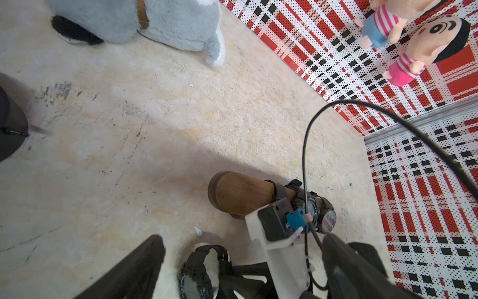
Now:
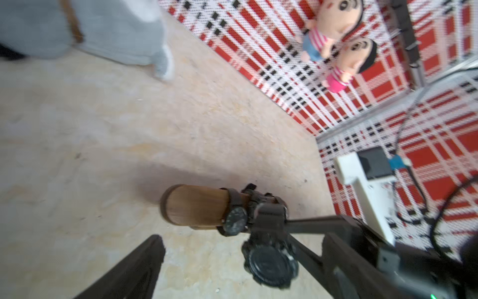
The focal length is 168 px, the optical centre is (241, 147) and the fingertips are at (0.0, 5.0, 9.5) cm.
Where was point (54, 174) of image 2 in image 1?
[120, 149]
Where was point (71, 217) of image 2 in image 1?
[132, 189]
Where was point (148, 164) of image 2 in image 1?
[196, 148]
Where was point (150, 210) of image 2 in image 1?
[196, 193]
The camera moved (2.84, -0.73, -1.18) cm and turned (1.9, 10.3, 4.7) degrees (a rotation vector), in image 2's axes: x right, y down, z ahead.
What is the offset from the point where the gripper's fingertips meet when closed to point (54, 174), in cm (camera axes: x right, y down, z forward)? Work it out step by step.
Same point in image 1: (120, 149)
Lens distortion: small
Corrected for the turn = (120, 149) rotated by (-1.9, -10.3, -4.7) degrees = (67, 168)
Disparity in x = 67 - 54 = 13 px
Pixels from centre = 67 - 241 = -174 px
Depth = (focal length × move right - pixels from centre × move ahead) / disparity = (168 × 2.84 - (-174) × (-1.18)) / 13 = (477.12 - 205.32) / 13 = 271.8 / 13 = 20.9 cm
Right of the camera ≈ -23.3 cm
Down from the camera ≈ 3.1 cm
From the fingertips = (right, down, depth) - fingertips = (-23.3, 3.1, 20.9) - (0.0, 5.0, 9.5) = (-23.3, -1.9, 11.4) cm
Between the fingers? no
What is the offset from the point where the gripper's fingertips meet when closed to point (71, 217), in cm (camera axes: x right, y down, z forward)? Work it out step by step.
Same point in image 1: (132, 189)
Lens distortion: small
Corrected for the turn = (132, 189) rotated by (-1.9, -10.3, -4.7) degrees = (86, 213)
Disparity in x = 86 - 71 = 15 px
Pixels from centre = 86 - 241 = -155 px
Depth = (focal length × move right - pixels from centre × move ahead) / disparity = (168 × 2.84 - (-155) × (-1.18)) / 15 = (477.12 - 182.9) / 15 = 294.22 / 15 = 19.6 cm
Right of the camera ≈ -19.9 cm
Down from the camera ≈ 7.6 cm
From the fingertips = (right, down, depth) - fingertips = (-19.9, 7.6, 19.6) - (0.0, 5.0, 9.5) = (-19.9, 2.6, 10.1) cm
Between the fingers? no
